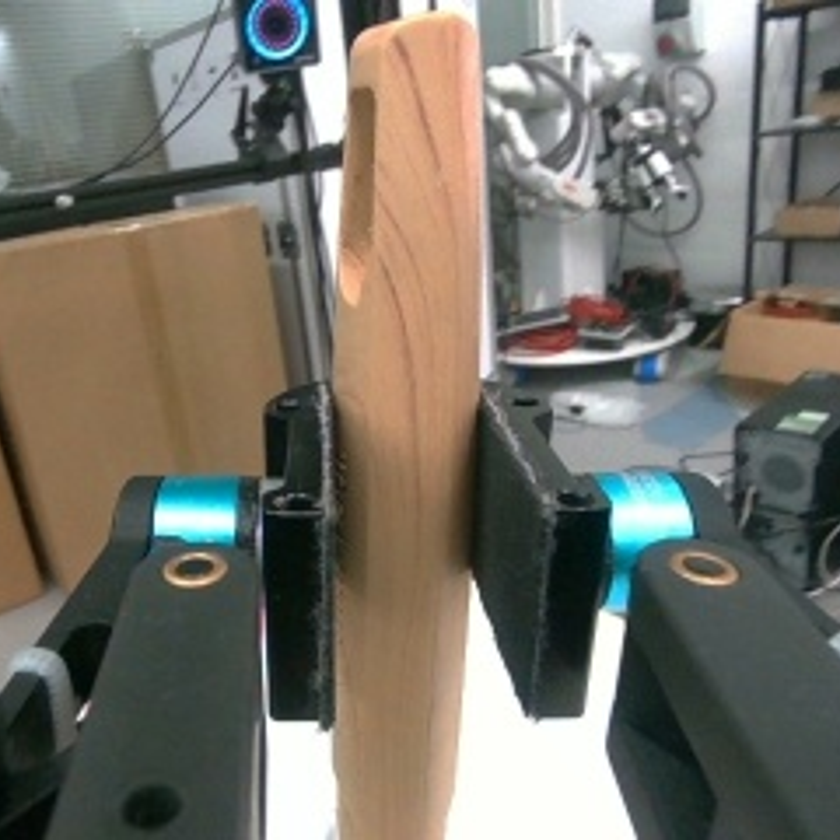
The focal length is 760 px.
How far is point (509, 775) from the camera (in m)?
0.47
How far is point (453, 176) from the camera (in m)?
0.09
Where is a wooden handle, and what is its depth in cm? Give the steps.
Position in the image: (407, 386)
Endpoints: (339, 425), (469, 428)
Span in the image = √((469 − 339)² + (428 − 425)²) = 130 px
Physical span ≈ 1.6 cm
Depth = focal length × physical span ÷ span in the image = 760 × 1.6 ÷ 130 = 9.4 cm
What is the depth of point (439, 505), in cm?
9.5
